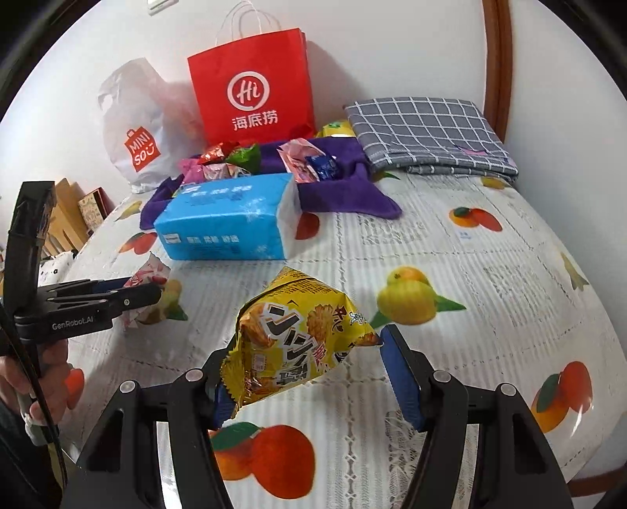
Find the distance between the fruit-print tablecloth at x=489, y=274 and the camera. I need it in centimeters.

20.0 centimeters.

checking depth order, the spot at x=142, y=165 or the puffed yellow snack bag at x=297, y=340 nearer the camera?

The puffed yellow snack bag at x=297, y=340.

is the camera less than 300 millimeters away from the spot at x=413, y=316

Yes.

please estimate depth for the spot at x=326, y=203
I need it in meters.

0.290 meters.

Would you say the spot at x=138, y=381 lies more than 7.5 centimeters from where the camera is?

Yes.

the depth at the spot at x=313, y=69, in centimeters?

41.0 centimeters.

